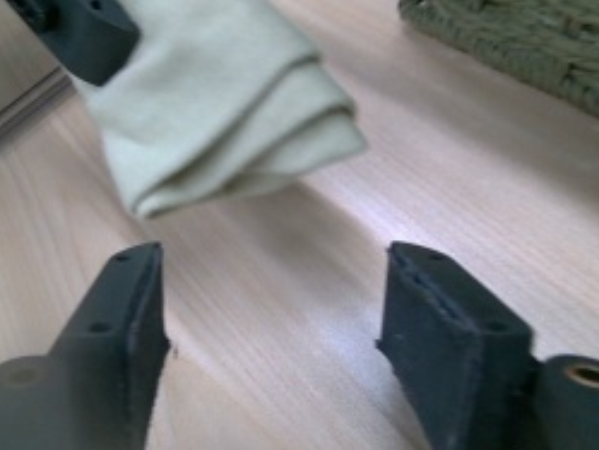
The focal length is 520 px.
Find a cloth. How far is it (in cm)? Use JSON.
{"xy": [222, 111], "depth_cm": 12.0}
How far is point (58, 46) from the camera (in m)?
0.134
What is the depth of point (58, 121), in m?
0.222
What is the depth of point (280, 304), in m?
0.144
